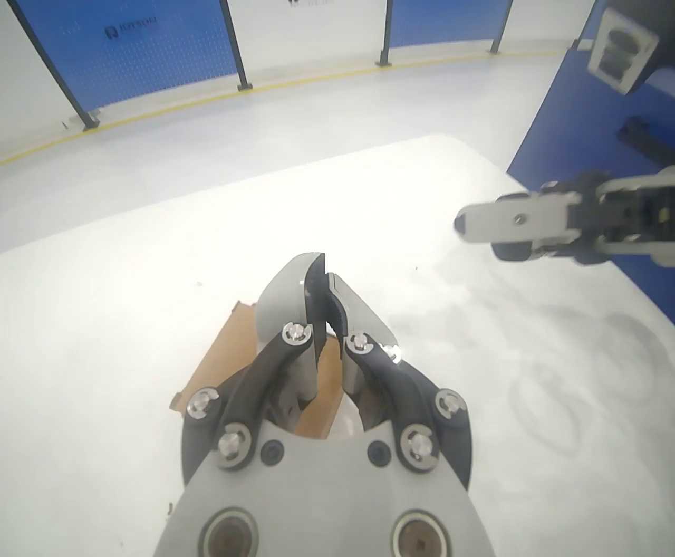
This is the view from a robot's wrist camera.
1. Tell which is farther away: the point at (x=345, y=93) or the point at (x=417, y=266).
the point at (x=345, y=93)
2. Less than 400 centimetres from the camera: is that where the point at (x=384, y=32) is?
yes
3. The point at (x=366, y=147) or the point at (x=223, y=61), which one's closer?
the point at (x=366, y=147)
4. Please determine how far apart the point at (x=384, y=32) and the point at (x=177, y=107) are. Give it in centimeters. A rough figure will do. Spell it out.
two hundred ten centimetres
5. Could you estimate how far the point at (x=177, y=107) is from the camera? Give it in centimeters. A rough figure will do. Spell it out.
two hundred twenty-five centimetres
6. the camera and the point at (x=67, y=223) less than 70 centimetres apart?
no
